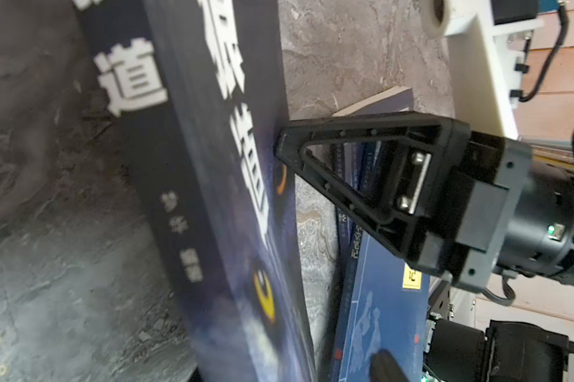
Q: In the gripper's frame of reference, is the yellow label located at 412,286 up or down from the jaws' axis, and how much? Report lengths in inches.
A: The TCP, moving up or down in the gripper frame to center on the yellow label located at 412,286, needs to go 6.5 in down.
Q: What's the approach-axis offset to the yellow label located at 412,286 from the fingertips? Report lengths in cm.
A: 18.8 cm from the fingertips.
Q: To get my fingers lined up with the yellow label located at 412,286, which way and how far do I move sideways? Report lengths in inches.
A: Roughly 4.0 in right for the yellow label located at 412,286.
